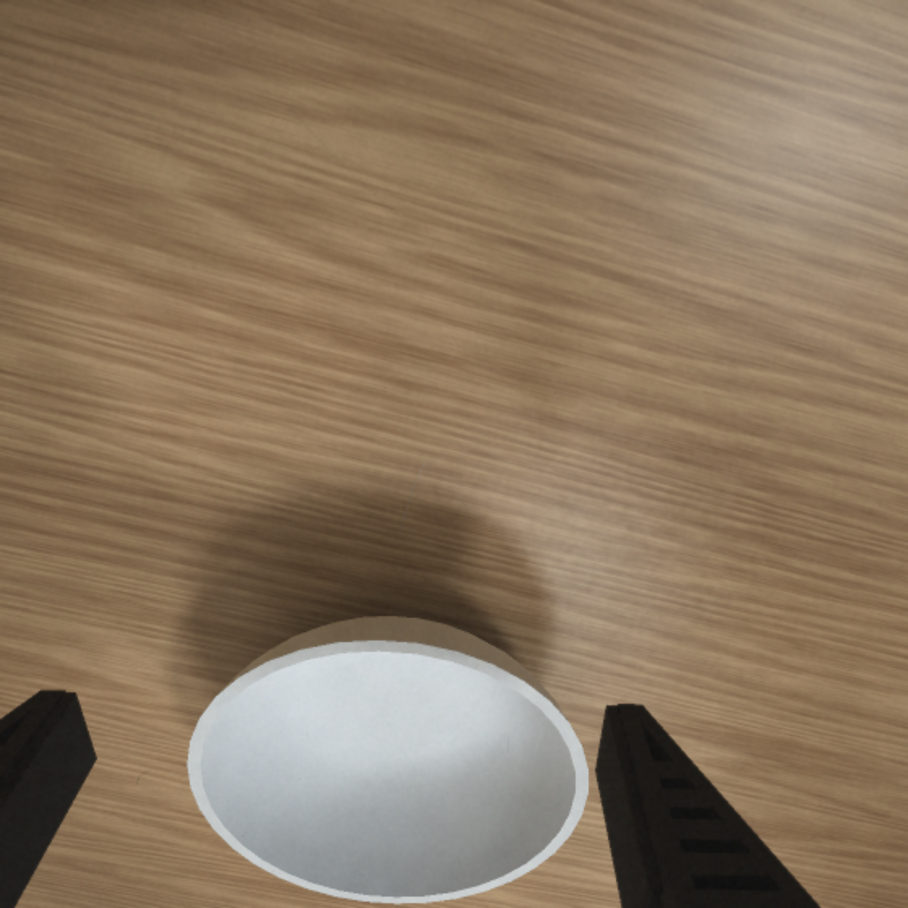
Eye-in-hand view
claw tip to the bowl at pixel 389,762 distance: 9 centimeters
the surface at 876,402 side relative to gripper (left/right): right
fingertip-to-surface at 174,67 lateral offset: left 3 centimeters
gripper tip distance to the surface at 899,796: 18 centimeters
